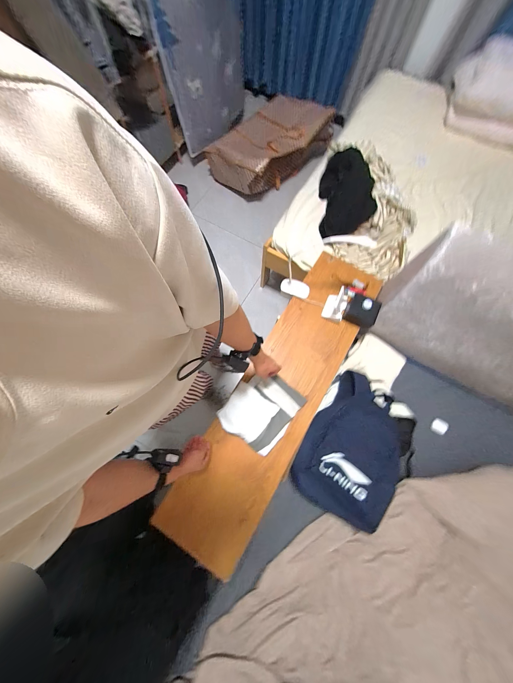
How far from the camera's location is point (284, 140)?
5.648ft

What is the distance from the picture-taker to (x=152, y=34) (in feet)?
4.26

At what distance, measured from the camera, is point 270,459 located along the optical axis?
753 mm

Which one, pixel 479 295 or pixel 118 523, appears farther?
pixel 118 523

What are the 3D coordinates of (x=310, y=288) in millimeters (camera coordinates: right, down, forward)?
(229, -227, 930)

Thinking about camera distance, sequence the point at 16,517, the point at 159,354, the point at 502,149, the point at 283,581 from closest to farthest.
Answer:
the point at 16,517, the point at 159,354, the point at 283,581, the point at 502,149

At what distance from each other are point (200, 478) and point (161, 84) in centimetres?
248.3

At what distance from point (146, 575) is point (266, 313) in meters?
1.39

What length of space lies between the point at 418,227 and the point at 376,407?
4.565ft

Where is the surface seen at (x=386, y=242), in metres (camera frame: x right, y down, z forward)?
(0.627, -0.479, 1.055)

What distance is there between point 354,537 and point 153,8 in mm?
2911

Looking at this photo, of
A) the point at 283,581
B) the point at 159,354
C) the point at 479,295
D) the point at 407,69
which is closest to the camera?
the point at 159,354

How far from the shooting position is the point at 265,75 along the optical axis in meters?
1.75

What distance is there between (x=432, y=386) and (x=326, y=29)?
7.161ft

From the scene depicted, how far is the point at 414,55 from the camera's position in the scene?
159.5cm

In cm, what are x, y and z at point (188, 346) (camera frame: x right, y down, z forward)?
(-13.6, 1.0, 43.5)

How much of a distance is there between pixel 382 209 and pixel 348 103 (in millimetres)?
1748

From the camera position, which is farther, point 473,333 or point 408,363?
point 408,363

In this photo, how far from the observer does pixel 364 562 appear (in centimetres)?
78.0

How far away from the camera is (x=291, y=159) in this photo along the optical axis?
1741mm

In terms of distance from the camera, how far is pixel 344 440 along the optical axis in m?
0.81

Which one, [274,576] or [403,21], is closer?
[274,576]

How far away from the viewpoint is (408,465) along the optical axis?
0.92m
